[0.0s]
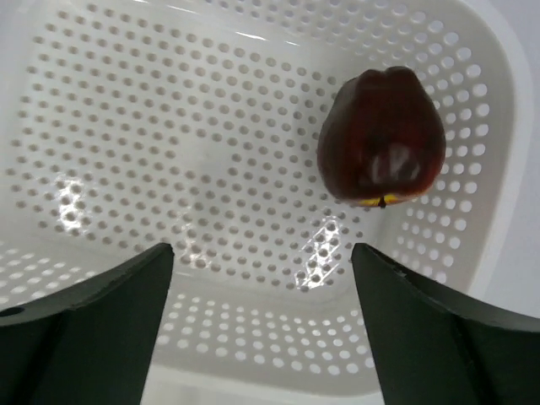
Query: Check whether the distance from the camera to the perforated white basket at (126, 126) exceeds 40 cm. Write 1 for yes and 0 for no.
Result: 0
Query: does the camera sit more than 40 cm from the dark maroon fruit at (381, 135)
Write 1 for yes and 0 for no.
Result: 0
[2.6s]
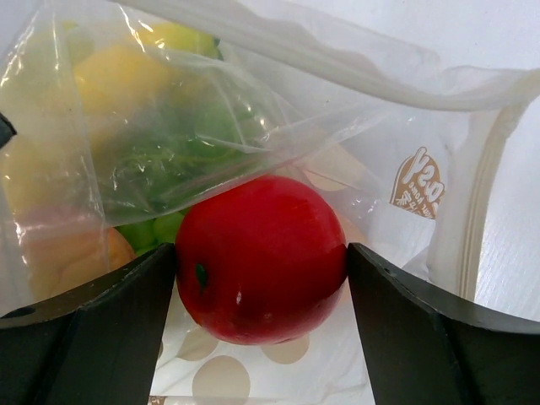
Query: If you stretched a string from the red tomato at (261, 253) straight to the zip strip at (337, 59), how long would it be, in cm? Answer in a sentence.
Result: Taking depth into account, the red tomato at (261, 253) and the zip strip at (337, 59) are 12.6 cm apart.
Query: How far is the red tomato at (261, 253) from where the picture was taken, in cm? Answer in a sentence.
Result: The z-distance from the camera to the red tomato at (261, 253) is 12.3 cm.
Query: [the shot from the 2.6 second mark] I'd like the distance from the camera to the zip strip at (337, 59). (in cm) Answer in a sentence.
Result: In camera coordinates, the zip strip at (337, 59) has a depth of 18.6 cm.
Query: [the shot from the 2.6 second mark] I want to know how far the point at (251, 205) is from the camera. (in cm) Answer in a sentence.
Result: Looking through the camera, the point at (251, 205) is about 13.2 cm away.
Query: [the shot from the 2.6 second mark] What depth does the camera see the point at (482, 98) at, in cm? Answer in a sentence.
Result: The range from the camera to the point at (482, 98) is 17.2 cm.
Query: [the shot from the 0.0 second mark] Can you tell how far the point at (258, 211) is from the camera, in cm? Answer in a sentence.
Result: The depth of the point at (258, 211) is 25.0 cm.
